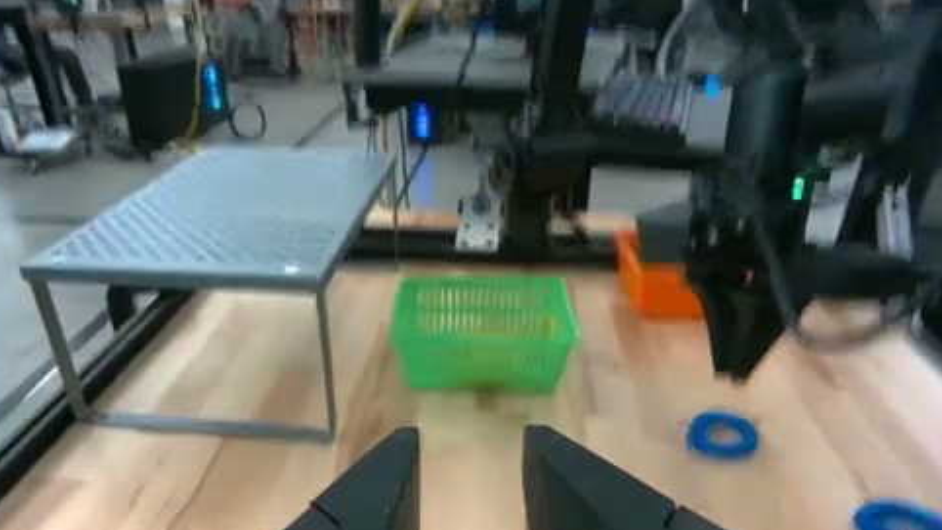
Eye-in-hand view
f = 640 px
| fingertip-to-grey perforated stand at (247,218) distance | 44 centimetres |
